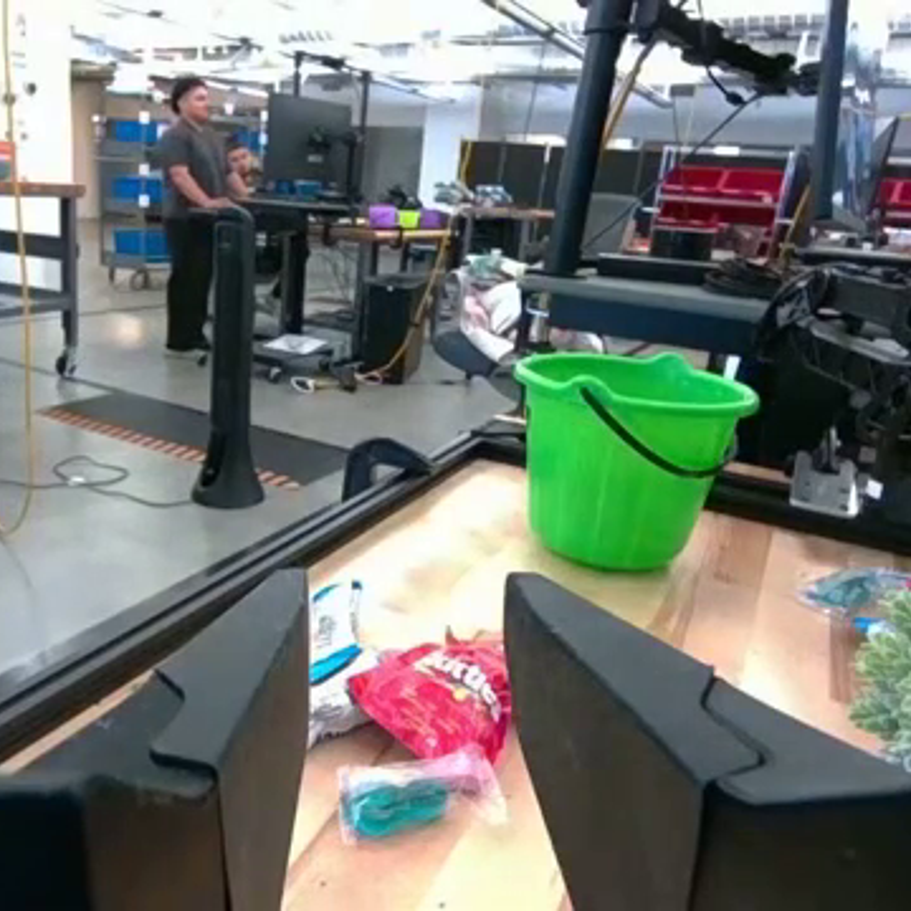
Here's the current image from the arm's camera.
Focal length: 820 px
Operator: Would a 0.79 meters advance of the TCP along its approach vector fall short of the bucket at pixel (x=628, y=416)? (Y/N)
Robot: N
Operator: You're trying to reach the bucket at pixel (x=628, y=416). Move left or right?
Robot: I'd say right.
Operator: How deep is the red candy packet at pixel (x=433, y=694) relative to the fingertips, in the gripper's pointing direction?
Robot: Approximately 227 millimeters.
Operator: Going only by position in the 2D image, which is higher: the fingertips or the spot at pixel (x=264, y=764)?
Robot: The fingertips are higher in the 2D image.
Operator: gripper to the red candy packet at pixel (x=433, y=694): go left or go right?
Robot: From what I can see, right.
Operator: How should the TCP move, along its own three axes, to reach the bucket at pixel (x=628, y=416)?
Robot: Move the gripper 173 millimeters to the right, 93 millimeters down and 402 millimeters forward.
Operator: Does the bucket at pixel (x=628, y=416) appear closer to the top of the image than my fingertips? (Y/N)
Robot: Y.
